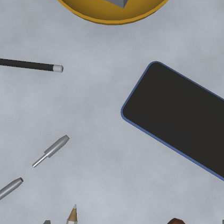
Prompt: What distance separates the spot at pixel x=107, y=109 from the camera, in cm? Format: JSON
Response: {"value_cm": 28.4}

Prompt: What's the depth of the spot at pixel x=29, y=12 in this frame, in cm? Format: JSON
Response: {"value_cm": 30.6}

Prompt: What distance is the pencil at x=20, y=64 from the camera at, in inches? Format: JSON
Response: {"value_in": 11.4}

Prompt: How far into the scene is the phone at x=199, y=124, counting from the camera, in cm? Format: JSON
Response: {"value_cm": 26.9}

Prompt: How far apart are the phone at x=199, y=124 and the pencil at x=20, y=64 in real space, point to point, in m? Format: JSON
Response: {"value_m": 0.201}

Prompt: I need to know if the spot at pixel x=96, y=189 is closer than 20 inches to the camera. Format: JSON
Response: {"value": true}

